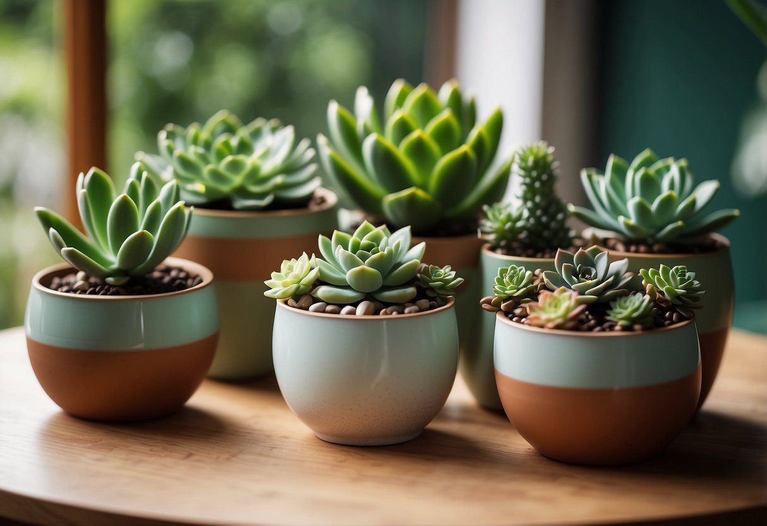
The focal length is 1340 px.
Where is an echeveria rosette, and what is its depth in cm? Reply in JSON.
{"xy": [415, 155], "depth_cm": 87.9}
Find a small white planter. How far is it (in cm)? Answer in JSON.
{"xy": [366, 371], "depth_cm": 76.5}
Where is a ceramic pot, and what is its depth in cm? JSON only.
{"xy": [597, 389], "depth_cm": 74.1}
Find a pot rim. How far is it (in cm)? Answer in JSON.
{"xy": [590, 334], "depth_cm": 73.9}
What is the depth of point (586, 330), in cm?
74.8
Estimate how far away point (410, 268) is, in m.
0.78
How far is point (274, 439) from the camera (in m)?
0.81
